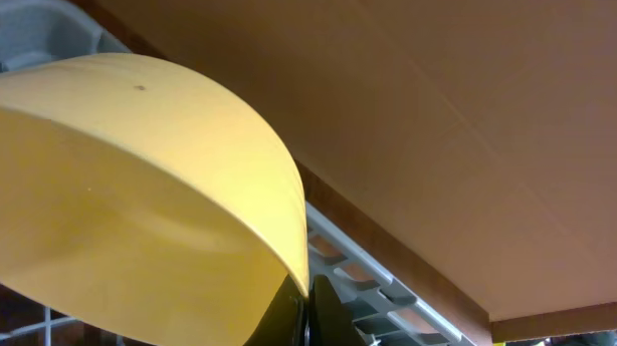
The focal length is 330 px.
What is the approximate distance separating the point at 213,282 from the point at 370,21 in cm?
26.0

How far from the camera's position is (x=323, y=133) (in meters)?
0.388

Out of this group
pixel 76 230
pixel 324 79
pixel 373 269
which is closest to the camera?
pixel 76 230

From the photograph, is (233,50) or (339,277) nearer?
(339,277)

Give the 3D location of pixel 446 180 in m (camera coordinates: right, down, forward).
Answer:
(0.164, 0.008, 0.389)

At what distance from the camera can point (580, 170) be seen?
1.112 feet

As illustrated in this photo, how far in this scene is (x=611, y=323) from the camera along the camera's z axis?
1.454 feet

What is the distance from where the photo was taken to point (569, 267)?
431mm

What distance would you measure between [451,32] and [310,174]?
0.733ft

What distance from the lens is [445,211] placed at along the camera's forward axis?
0.420 metres

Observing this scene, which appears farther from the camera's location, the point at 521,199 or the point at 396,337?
the point at 521,199

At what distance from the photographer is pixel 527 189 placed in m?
0.369

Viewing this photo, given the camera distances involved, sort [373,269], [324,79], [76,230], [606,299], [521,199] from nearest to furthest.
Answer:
1. [76,230]
2. [373,269]
3. [324,79]
4. [521,199]
5. [606,299]

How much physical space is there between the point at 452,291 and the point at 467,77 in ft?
1.145

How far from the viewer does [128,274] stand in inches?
5.30

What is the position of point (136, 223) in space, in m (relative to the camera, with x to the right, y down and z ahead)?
(-0.075, 0.022, 0.142)

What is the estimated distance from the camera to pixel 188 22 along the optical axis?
1.112 ft

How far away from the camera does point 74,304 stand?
0.396 feet

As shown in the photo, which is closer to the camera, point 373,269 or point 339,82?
point 373,269

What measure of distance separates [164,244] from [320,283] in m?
0.089

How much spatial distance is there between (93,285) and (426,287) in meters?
0.447

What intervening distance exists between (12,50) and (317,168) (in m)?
0.306

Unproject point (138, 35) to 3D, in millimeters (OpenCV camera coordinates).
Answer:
(-188, -152, 355)
